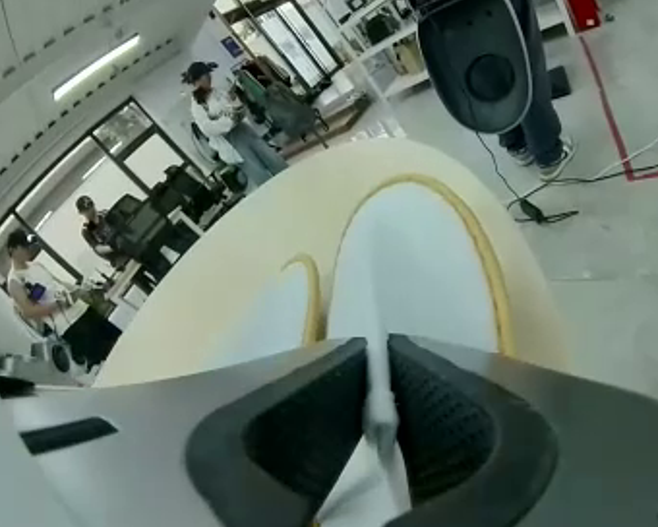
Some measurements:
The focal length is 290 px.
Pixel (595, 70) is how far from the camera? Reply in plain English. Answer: Pixel (595, 70) is at a depth of 102.6 centimeters.
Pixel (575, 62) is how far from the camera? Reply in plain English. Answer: Pixel (575, 62) is at a depth of 117.5 centimeters.
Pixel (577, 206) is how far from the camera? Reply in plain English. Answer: Pixel (577, 206) is at a depth of 84.7 centimeters.
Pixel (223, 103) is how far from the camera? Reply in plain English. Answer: Pixel (223, 103) is at a depth of 230.0 centimeters.
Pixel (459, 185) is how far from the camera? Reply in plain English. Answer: Pixel (459, 185) is at a depth of 24.6 centimeters.
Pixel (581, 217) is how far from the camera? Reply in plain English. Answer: Pixel (581, 217) is at a depth of 81.6 centimeters.
